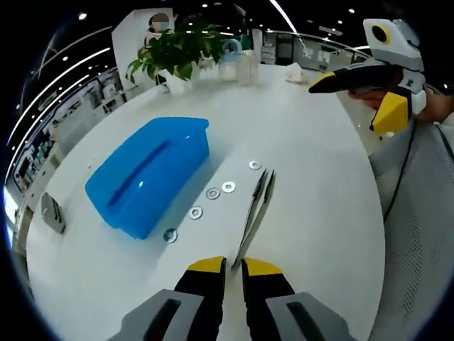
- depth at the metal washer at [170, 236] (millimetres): 142
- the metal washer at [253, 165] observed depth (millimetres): 198
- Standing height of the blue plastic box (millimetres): 52
